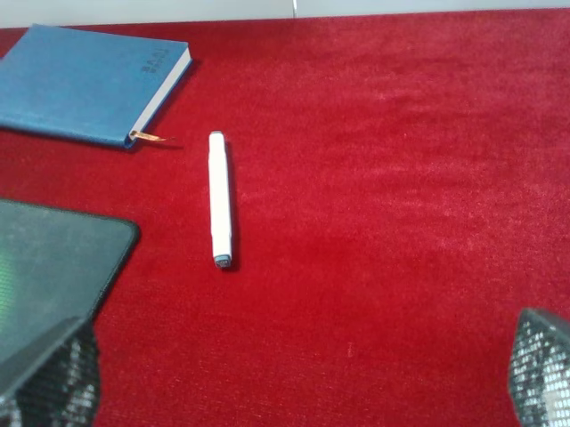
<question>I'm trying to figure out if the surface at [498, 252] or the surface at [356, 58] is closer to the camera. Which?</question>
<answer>It's the surface at [498, 252].</answer>
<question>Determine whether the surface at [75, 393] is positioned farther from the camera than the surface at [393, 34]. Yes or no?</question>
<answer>no</answer>
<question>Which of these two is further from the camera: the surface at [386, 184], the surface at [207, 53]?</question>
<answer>The surface at [207, 53] is the more distant one.</answer>
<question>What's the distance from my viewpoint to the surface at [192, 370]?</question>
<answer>Roughly 386 mm.</answer>
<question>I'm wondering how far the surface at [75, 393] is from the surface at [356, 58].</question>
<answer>Looks like 545 mm.</answer>
